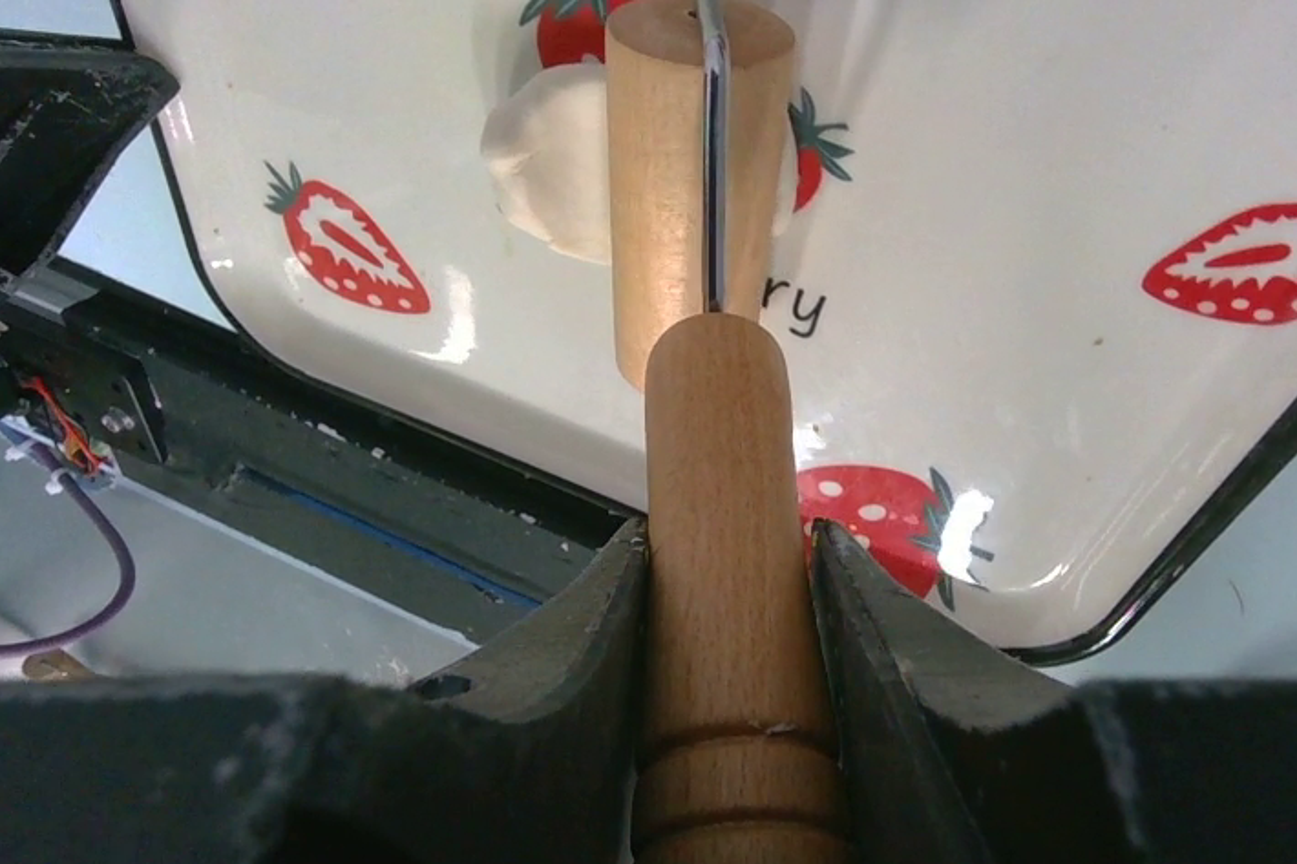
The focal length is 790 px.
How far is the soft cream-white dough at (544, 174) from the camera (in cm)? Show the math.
Actual size ~ 4.8 cm
Edges: (542, 71), (546, 243)
Size in pixels = sqrt((546 - 542)**2 + (243 - 71)**2) = 172 px
Distance from the camera = focal length * actual size / size in pixels = 790 * 4.8 / 172 = 22.0 cm
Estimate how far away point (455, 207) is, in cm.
25.2
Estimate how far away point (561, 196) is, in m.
0.225
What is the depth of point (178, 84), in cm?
25.7
